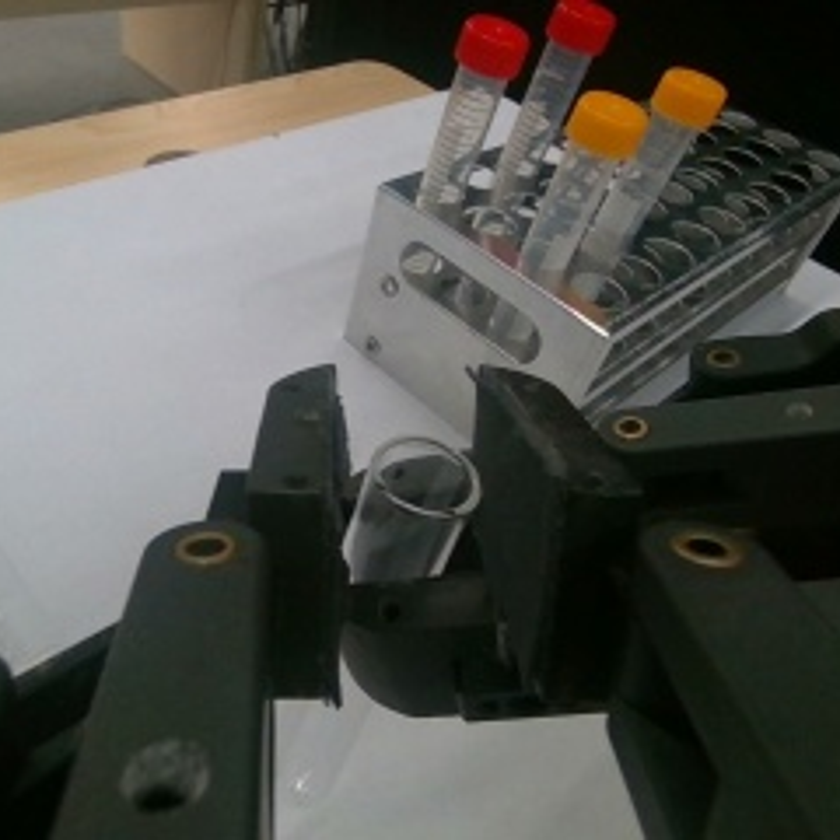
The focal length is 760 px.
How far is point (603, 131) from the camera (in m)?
0.22
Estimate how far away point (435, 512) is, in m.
0.10
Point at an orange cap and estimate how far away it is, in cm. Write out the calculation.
Location: (603, 127)
Endpoints: (575, 108), (637, 139)
Size in pixels = sqrt((637 - 575)**2 + (139 - 108)**2) = 69 px
Real size ~ 2.0 cm
Depth = focal length * real size / size in pixels = 760 * 2.0 / 69 = 22.0 cm
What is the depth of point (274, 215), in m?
0.39
